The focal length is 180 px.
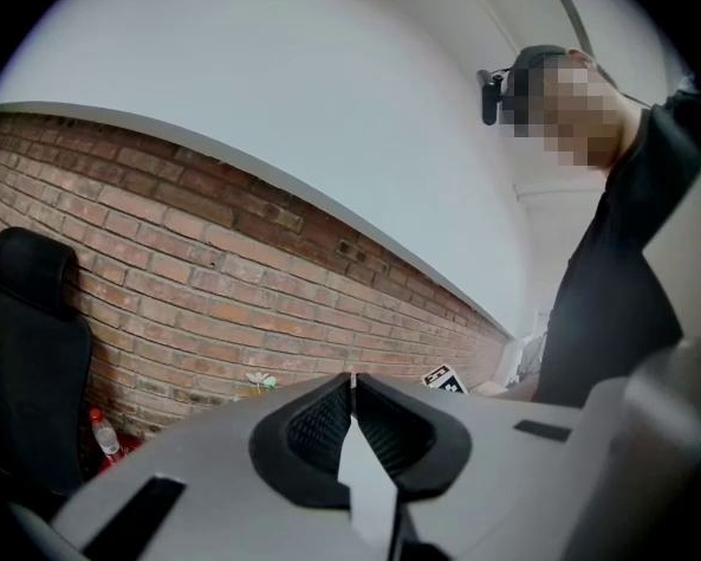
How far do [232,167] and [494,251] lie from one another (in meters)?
1.426

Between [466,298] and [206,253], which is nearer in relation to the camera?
[206,253]

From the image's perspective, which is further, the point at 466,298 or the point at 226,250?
the point at 466,298

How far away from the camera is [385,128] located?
45.8 cm

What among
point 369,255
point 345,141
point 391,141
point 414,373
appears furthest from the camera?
point 414,373

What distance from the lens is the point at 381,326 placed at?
71.4 cm

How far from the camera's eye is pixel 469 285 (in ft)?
2.689

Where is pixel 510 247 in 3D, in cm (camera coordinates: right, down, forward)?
(139.9, -29.8, 126.5)

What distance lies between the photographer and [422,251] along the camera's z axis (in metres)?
0.585

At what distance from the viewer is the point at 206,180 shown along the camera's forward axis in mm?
356

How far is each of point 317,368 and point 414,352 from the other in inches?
20.97

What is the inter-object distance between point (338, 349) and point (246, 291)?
37.1cm

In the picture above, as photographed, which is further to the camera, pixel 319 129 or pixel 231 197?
pixel 231 197

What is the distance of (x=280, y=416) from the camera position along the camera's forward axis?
59 millimetres

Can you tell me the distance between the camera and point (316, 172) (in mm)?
370

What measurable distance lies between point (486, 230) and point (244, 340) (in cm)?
128.7

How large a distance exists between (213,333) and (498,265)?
5.259 feet

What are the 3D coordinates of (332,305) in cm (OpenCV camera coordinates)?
(-5.9, 8.5, 58.9)

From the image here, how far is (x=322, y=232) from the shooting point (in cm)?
54.5

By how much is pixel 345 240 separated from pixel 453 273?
0.486 m

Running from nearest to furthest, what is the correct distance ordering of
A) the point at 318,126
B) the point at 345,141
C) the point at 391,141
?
the point at 318,126
the point at 345,141
the point at 391,141

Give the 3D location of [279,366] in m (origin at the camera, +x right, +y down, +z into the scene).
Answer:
(-0.224, 0.272, 0.506)

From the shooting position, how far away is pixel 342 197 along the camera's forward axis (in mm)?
410
